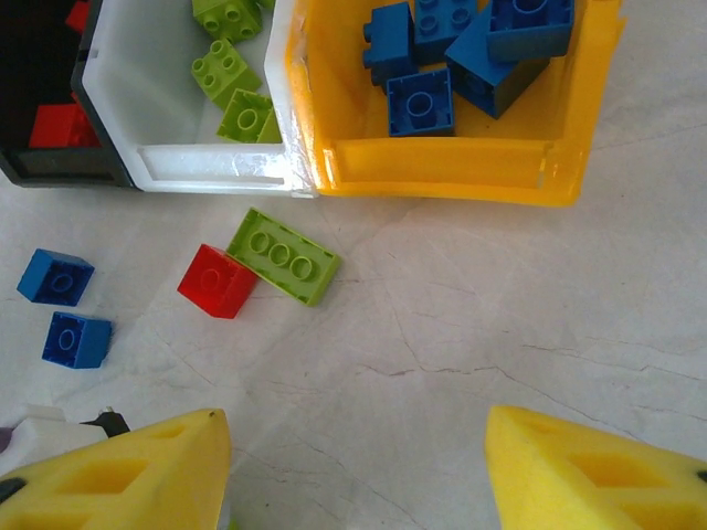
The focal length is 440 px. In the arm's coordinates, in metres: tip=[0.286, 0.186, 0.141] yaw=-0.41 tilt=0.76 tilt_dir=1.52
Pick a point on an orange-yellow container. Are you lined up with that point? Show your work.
Orange-yellow container: pixel (442, 182)
Going straight down, the gripper lands at: (440, 397)
Gap right in the image: about 0.012 m
Gap up in the image: about 0.095 m
Image right, in the arm's axes = (cos(yaw), sin(yaw)) = (cos(-0.41), sin(-0.41)) = (0.917, -0.399)
Image up, in the arm's axes = (-sin(yaw), cos(yaw)) = (0.399, 0.917)
Move = gap right * image right + gap up * image up = 0.012 * (0.917, -0.399) + 0.095 * (0.399, 0.917) = (0.049, 0.082) m
Goal = tip + move = (0.286, 0.186) + (0.049, 0.082) = (0.335, 0.268) m
Length of the move = sqrt(0.049^2 + 0.082^2) = 0.096 m
Lined up (within 0.02 m)? 0.096 >= 0.02, so no
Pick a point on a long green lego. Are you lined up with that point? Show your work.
Long green lego: pixel (283, 255)
Going straight down, the gripper lands at: (440, 397)
Gap right in the image: about -0.082 m
Gap up in the image: about 0.078 m
Image right, in the arm's axes = (cos(yaw), sin(yaw)) = (cos(-0.41), sin(-0.41)) = (0.917, -0.399)
Image up, in the arm's axes = (-sin(yaw), cos(yaw)) = (0.399, 0.917)
Move = gap right * image right + gap up * image up = -0.082 * (0.917, -0.399) + 0.078 * (0.399, 0.917) = (-0.044, 0.104) m
Goal = tip + move = (0.286, 0.186) + (-0.044, 0.104) = (0.242, 0.290) m
Length of the move = sqrt((-0.044)^2 + 0.104^2) = 0.113 m
Lined up (within 0.02 m)? 0.113 >= 0.02, so no
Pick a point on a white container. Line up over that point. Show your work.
White container: pixel (199, 171)
Going straight down, the gripper lands at: (440, 397)
Gap right in the image: about -0.118 m
Gap up in the image: about 0.122 m
Image right, in the arm's axes = (cos(yaw), sin(yaw)) = (cos(-0.41), sin(-0.41)) = (0.917, -0.399)
Image up, in the arm's axes = (-sin(yaw), cos(yaw)) = (0.399, 0.917)
Move = gap right * image right + gap up * image up = -0.118 * (0.917, -0.399) + 0.122 * (0.399, 0.917) = (-0.060, 0.159) m
Goal = tip + move = (0.286, 0.186) + (-0.060, 0.159) = (0.226, 0.345) m
Length of the move = sqrt((-0.060)^2 + 0.159^2) = 0.170 m
Already lined up (within 0.02 m)? 0.170 >= 0.02, so no
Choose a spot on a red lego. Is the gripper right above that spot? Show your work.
Red lego: pixel (218, 282)
Going straight down, the gripper lands at: (440, 397)
Gap right in the image: about -0.115 m
Gap up in the image: about 0.063 m
Image right, in the arm's axes = (cos(yaw), sin(yaw)) = (cos(-0.41), sin(-0.41)) = (0.917, -0.399)
Image up, in the arm's axes = (-sin(yaw), cos(yaw)) = (0.399, 0.917)
Move = gap right * image right + gap up * image up = -0.115 * (0.917, -0.399) + 0.063 * (0.399, 0.917) = (-0.080, 0.104) m
Goal = tip + move = (0.286, 0.186) + (-0.080, 0.104) = (0.206, 0.290) m
Length of the move = sqrt((-0.080)^2 + 0.104^2) = 0.131 m
Lined up (within 0.02 m)? 0.131 >= 0.02, so no
